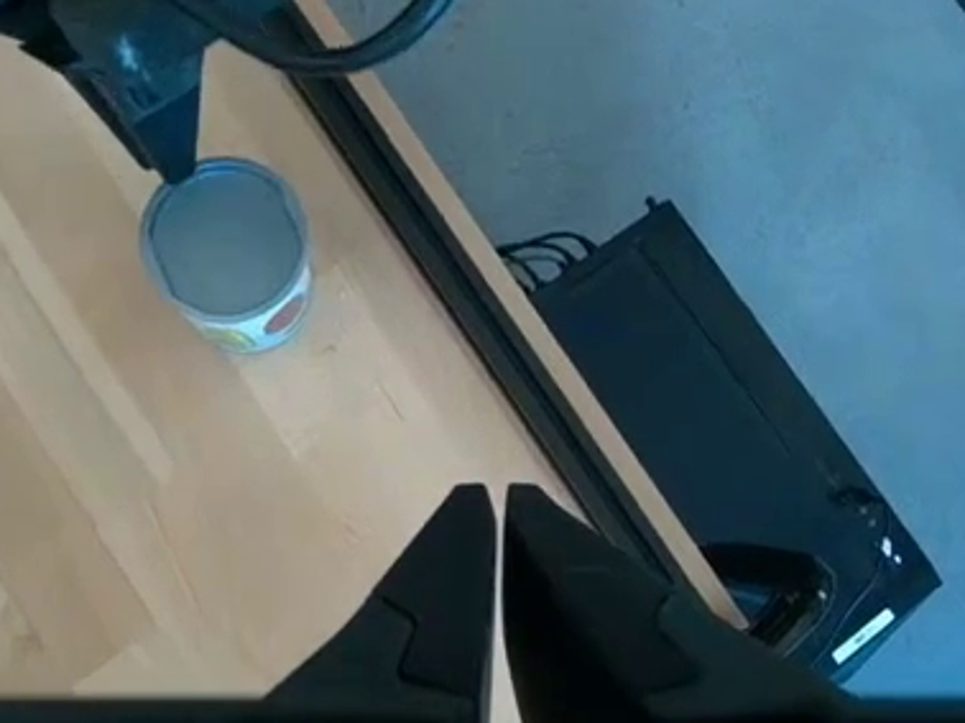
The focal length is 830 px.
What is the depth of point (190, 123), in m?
0.289
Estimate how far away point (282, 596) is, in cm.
38.8
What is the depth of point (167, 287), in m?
0.316
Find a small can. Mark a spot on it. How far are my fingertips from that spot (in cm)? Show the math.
Where the fingertips would meet: pixel (479, 532), depth ≈ 10.9 cm
Small can: pixel (225, 226), depth ≈ 32.5 cm
Forward = object depth - fingertip depth = 32.5 - 10.9 = 21.6 cm
Right of the fingertips ≈ -7.8 cm
Down from the fingertips ≈ -8.3 cm
Total distance = √(forward² + right² + down²) = √(21.6² + (-7.8)² + (-8.3)²) = 24.4 cm
